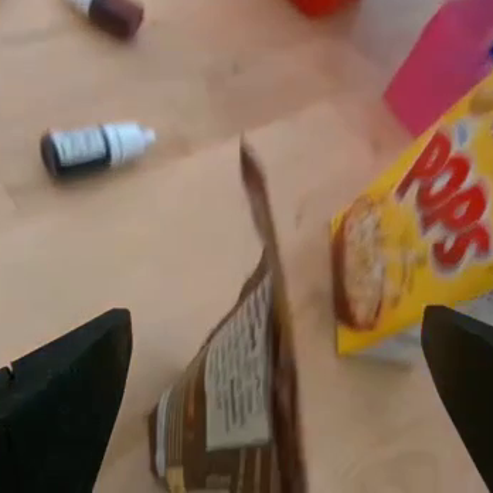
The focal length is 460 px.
(1) If I wanted my jaws lined up with the yellow carton at (483, 216), how far would I slide sideways, in m?
Solution: 0.071 metres right
(2) How much do I need to move up or down, in my own frame, to center the gripper on the yellow carton at (483, 216), in m?
Solution: 0.013 metres up
(3) How deep is the yellow carton at (483, 216) relative to the fingertips, in the gripper's pointing direction, in m?
Solution: 0.044 metres
